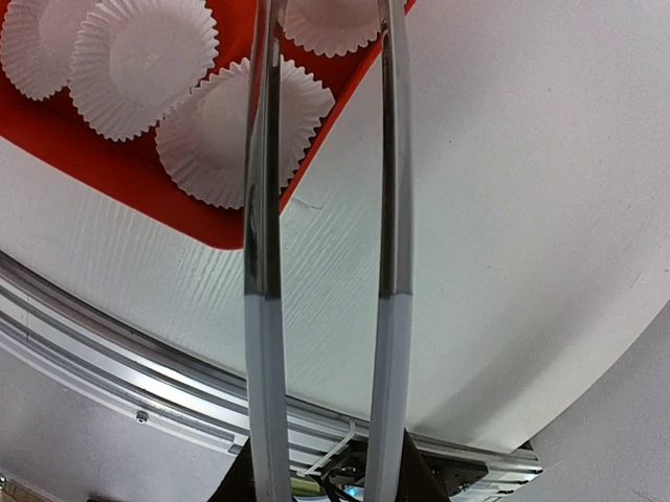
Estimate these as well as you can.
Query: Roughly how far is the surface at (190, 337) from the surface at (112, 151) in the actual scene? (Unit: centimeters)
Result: 14.3
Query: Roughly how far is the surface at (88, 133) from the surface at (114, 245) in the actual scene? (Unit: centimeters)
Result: 7.8
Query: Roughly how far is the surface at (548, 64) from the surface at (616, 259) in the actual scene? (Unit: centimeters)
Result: 17.6
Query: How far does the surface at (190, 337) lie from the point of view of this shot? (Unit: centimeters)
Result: 24.4
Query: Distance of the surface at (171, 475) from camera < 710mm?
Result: yep
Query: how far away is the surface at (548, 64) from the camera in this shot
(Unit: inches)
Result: 6.5
